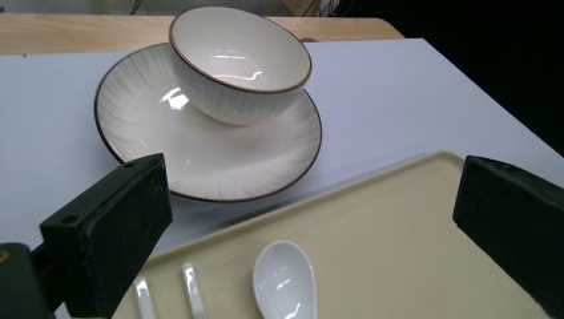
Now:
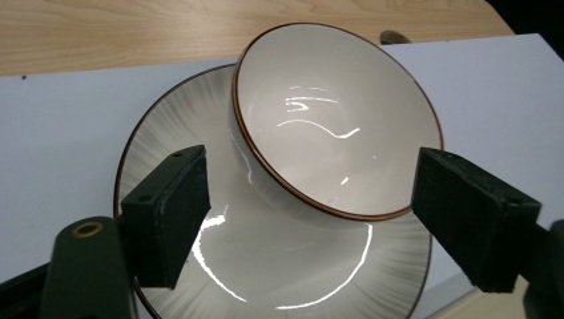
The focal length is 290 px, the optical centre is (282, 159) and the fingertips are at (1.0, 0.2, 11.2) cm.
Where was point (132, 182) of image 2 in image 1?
[106, 114]
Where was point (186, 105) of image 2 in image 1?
[144, 65]
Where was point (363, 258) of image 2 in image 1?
[278, 159]
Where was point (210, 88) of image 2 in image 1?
[161, 56]
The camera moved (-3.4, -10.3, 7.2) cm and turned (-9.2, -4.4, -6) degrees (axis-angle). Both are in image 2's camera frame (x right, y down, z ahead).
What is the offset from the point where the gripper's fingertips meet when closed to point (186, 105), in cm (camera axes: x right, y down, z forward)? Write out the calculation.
Match in image 1: (144, 65)
Lens distortion: small
Without the rotation = (144, 65) rotated by (9.2, 4.4, 6) degrees = (175, 1)
Shift in y = 1 - 105 = -104 px
Pixels from centre = 1 - 159 = -158 px
Depth = (focal length * move down - pixels from centre * move ahead) / shift = (290 * (-10.3) - (-158) * 7.2) / (-104) = (-2987 - (-1137.6)) / (-104) = -1849.4 / (-104) = 17.8 cm
Right of the camera = (x - centre x) * depth / focal length = (186 - 282) * 17.8 / 290 = -5.9 cm
Down from the camera = (y - centre y) * depth / focal length = (105 - 159) * 17.8 / 290 = -3.3 cm
From the fingertips = (right, down, depth) - fingertips = (-5.9, -3.3, 17.8) - (1.0, 0.2, 11.2) = (-6.9, -3.5, 6.6) cm
Between the fingers? no
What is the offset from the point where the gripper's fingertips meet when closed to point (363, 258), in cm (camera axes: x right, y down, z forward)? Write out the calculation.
Match in image 1: (278, 159)
Lens distortion: small
Without the rotation = (278, 159) rotated by (9.2, 4.4, 6) degrees = (303, 113)
Shift in y = 113 - 258 = -145 px
Pixels from centre = 113 - 159 = -46 px
Depth = (focal length * move down - pixels from centre * move ahead) / shift = (290 * (-10.3) - (-46) * 7.2) / (-145) = (-2987 - (-331.2)) / (-145) = -2655.8 / (-145) = 18.3 cm
Right of the camera = (x - centre x) * depth / focal length = (363 - 282) * 18.3 / 290 = 5.1 cm
Down from the camera = (y - centre y) * depth / focal length = (258 - 159) * 18.3 / 290 = 6.2 cm
From the fingertips = (right, down, depth) - fingertips = (5.1, 6.2, 18.3) - (1.0, 0.2, 11.2) = (4.1, 6.0, 7.1) cm
Between the fingers? no
